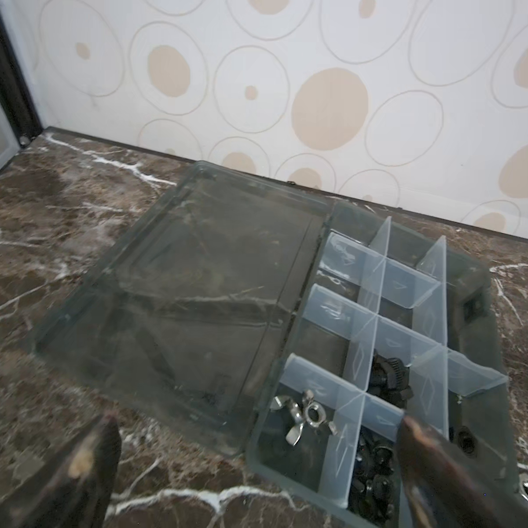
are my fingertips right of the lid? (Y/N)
Y.
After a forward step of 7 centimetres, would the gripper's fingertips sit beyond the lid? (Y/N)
N.
